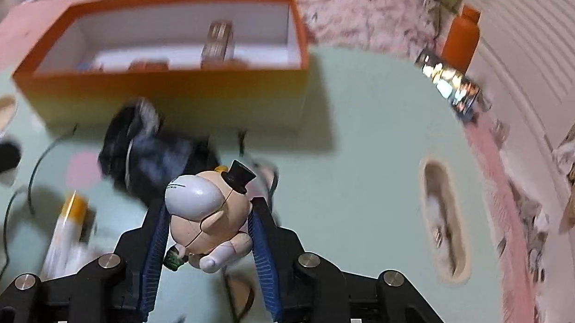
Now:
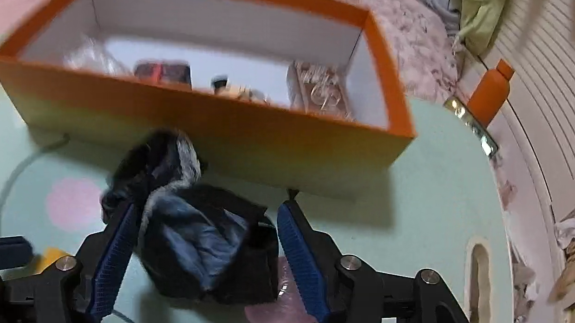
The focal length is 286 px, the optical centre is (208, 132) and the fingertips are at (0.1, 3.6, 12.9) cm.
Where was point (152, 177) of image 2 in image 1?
[127, 132]
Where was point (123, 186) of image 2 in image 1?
[111, 144]
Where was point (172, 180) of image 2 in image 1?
[140, 130]
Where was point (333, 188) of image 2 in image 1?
[274, 124]
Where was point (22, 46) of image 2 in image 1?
[34, 66]
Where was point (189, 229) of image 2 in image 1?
[155, 156]
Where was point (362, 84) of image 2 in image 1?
[291, 44]
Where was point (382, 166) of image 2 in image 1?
[298, 97]
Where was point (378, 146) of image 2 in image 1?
[296, 82]
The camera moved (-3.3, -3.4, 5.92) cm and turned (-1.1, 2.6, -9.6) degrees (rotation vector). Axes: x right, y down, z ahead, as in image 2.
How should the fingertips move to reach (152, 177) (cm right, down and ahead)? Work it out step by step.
Match in image 1: (127, 132)
Lens distortion: small
Without the rotation = (127, 132) rotated by (1.1, -2.6, 9.6) degrees = (114, 112)
Disparity in y = 112 − 177 = -65 px
Pixels from centre = 112 − 132 = -20 px
Depth = (focal length × move down − pixels from centre × move ahead) / disparity = (286 × (-3.4) − (-20) × 5.92) / (-65) = (-972.4 − (-118.4)) / (-65) = -854 / (-65) = 13.1 cm
Right of the camera = (x − centre x) × depth / focal length = (152 − 208) × 13.1 / 286 = -2.6 cm
Down from the camera = (y − centre y) × depth / focal length = (177 − 132) × 13.1 / 286 = 2.1 cm
Offset = (right, down, depth) − fingertips = (-2.6, 2.1, 13.1) − (0.1, 3.6, 12.9) = (-2.7, -1.5, 0.2) cm
Would closing now pinch that exact spot? maybe
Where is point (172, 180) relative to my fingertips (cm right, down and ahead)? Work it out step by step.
Match in image 1: (140, 130)
Lens distortion: small
Without the rotation = (140, 130) rotated by (1.1, -2.6, 9.6) degrees = (128, 112)
Disparity in y = 112 − 180 = -68 px
Pixels from centre = 112 − 132 = -20 px
Depth = (focal length × move down − pixels from centre × move ahead) / disparity = (286 × (-3.4) − (-20) × 5.92) / (-68) = (-972.4 − (-118.4)) / (-68) = -854 / (-68) = 12.6 cm
Right of the camera = (x − centre x) × depth / focal length = (172 − 208) × 12.6 / 286 = -1.6 cm
Down from the camera = (y − centre y) × depth / focal length = (180 − 132) × 12.6 / 286 = 2.1 cm
Offset = (right, down, depth) − fingertips = (-1.6, 2.1, 12.6) − (0.1, 3.6, 12.9) = (-1.7, -1.5, -0.3) cm
Would closing now pinch that exact spot? maybe
